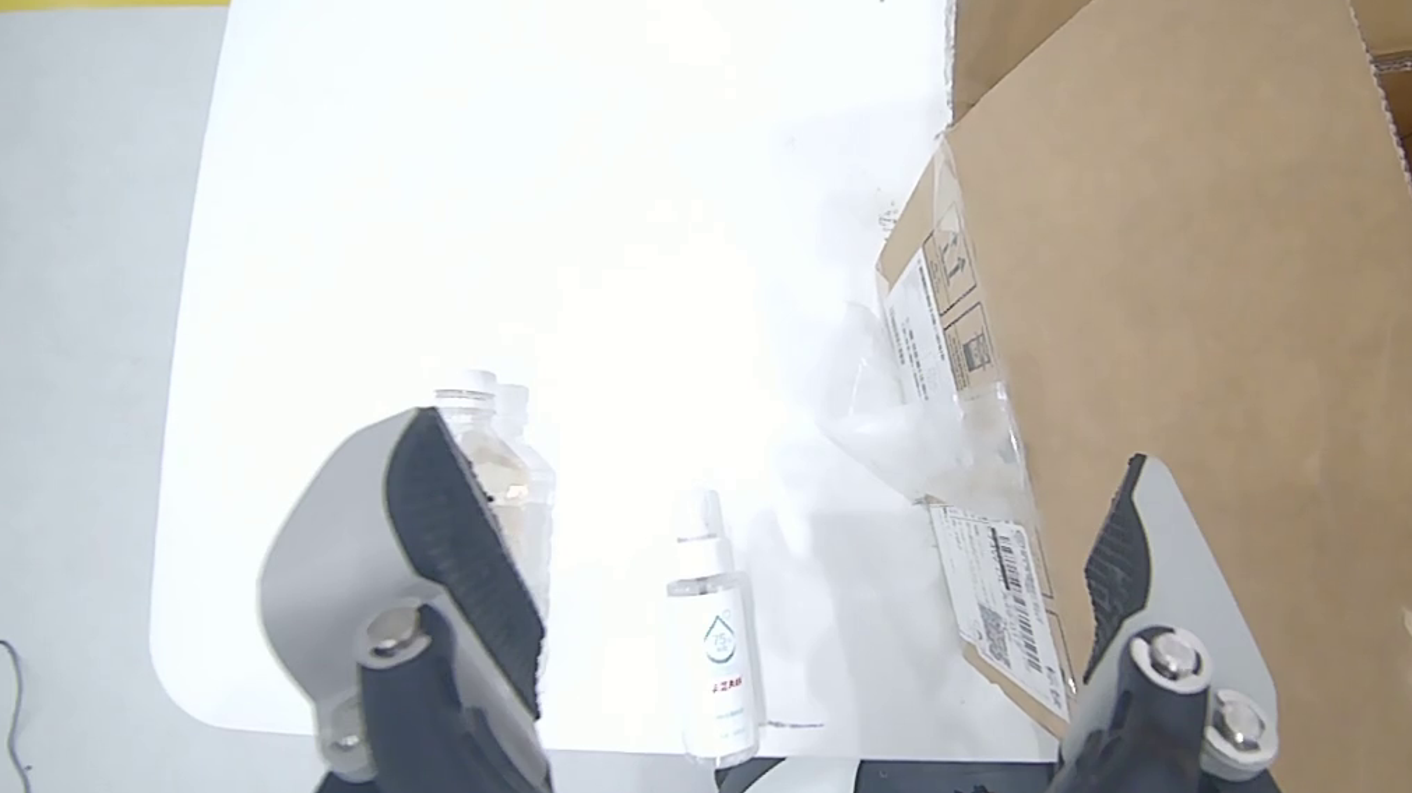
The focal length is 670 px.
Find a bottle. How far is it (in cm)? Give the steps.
Pixel: (710, 645)
Edges: (692, 490), (725, 766)
Apparent size = √((725 − 692)² + (766 − 490)²) = 278 px
Physical size ≈ 14.1 cm
Depth = focal length × physical size ÷ apparent size = 670 × 14.1 ÷ 278 = 34.0 cm
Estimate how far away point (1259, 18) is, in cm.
14.1
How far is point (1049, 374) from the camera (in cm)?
21.9
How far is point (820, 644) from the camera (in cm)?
37.9
